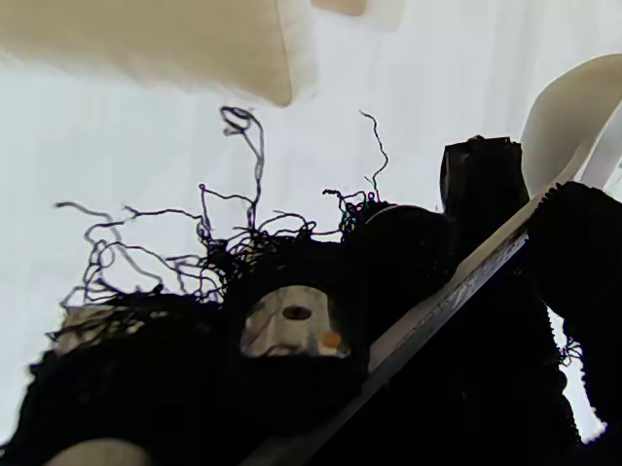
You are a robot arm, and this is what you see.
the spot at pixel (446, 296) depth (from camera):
0.08 metres.
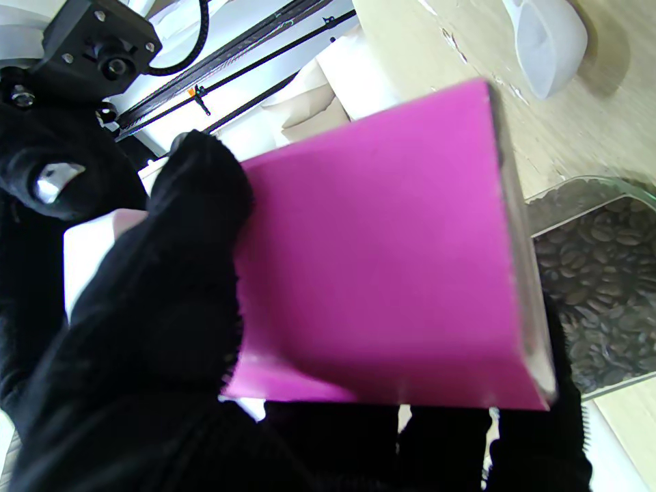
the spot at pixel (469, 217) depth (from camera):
0.07 metres.
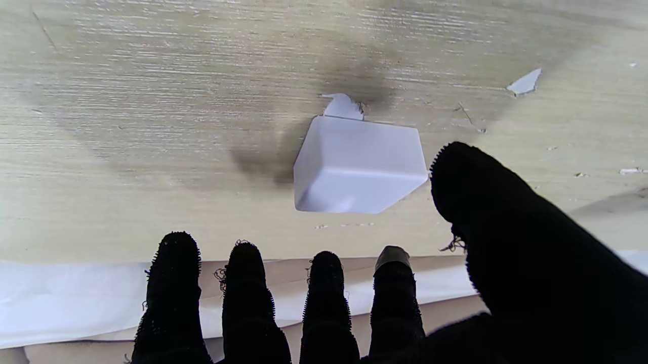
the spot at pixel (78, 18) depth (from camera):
0.09 metres.
